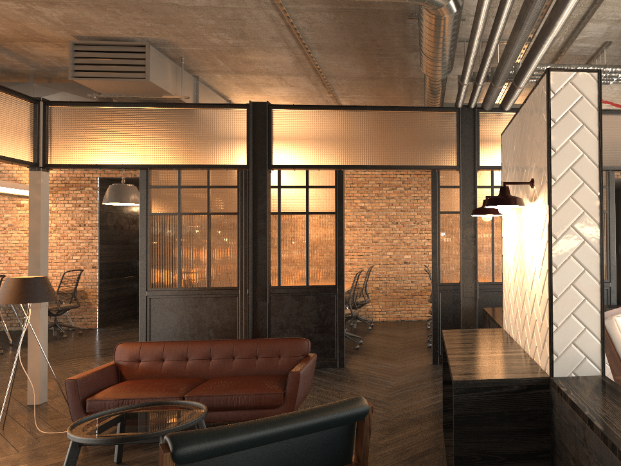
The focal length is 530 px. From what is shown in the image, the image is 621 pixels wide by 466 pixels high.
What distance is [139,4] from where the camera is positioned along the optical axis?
433cm

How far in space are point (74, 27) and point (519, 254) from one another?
3969 millimetres

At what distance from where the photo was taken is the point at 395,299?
9.85 meters

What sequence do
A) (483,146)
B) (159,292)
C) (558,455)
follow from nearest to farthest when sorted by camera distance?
(558,455)
(483,146)
(159,292)

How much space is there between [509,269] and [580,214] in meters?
1.09

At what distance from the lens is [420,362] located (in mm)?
6203

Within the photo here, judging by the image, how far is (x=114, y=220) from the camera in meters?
11.4

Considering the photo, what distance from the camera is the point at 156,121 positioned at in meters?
5.64

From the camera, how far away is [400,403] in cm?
464

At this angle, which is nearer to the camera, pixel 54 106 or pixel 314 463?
pixel 314 463

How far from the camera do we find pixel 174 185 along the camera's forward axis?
6.71 meters

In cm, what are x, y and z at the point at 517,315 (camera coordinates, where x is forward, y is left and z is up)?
(279, -111, -46)

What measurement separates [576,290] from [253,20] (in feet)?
11.0

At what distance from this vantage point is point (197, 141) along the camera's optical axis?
556cm

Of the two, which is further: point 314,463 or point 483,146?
point 483,146

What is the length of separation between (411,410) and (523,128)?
2.75m

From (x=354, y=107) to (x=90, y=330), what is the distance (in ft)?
23.9

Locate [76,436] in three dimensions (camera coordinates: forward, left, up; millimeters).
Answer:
(3393, 1192, -1098)

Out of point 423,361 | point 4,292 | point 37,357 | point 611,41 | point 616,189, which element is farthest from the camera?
point 616,189

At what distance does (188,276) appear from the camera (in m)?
6.66

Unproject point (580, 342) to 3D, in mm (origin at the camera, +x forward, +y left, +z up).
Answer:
(1993, -1079, -457)

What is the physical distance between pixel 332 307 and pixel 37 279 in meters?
2.73

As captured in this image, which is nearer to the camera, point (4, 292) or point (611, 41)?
point (611, 41)
